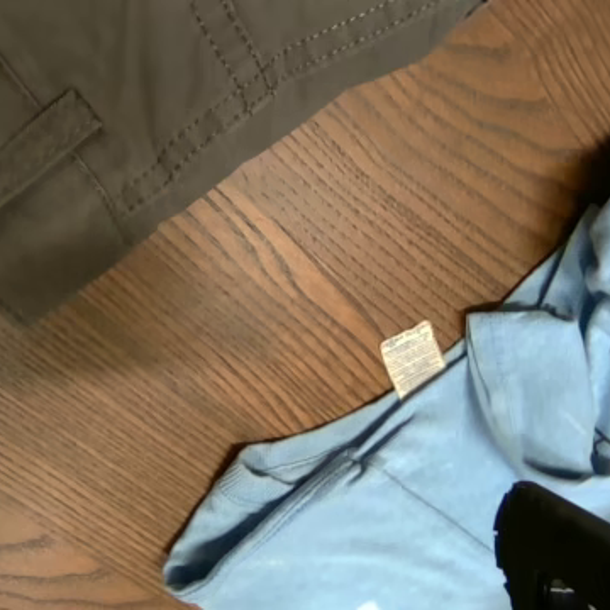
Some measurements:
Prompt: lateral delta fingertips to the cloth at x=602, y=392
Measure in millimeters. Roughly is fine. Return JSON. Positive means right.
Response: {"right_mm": 187}

